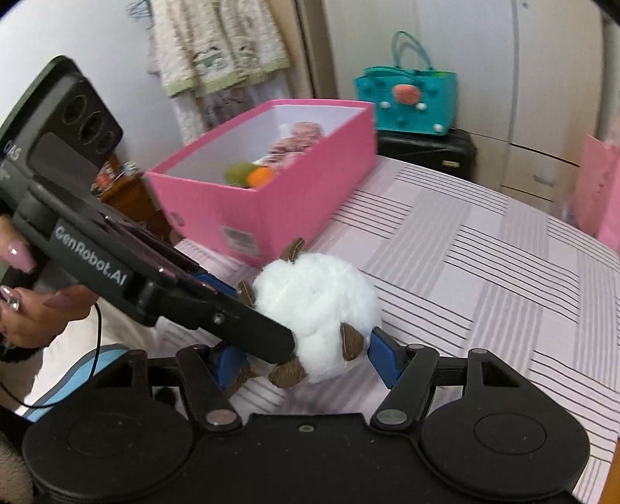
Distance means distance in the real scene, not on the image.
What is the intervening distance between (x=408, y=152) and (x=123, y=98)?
146.4 cm

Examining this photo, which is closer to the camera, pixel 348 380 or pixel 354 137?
pixel 348 380

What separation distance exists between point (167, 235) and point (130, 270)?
143.0 centimetres

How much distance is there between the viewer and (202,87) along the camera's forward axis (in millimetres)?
921

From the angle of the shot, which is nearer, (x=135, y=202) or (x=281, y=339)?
(x=281, y=339)

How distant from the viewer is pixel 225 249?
333 mm

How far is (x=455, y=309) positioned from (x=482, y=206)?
7.65 inches

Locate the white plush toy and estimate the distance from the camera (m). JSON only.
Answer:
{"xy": [316, 316], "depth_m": 0.129}

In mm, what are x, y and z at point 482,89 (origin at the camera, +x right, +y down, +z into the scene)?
(625, -628, 717)

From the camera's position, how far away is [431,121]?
0.76 meters

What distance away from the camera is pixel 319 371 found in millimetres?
126

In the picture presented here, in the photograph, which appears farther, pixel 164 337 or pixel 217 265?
pixel 217 265

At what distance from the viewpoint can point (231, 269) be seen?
1.092 ft

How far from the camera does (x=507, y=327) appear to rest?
22.0 cm

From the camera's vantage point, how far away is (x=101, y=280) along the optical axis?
79mm

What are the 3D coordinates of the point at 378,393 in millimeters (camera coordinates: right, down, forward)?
(58, 98, 207)

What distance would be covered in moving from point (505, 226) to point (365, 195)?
0.674 feet

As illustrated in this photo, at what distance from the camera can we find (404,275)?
0.29 meters

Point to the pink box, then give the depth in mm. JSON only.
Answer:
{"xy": [279, 202], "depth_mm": 271}
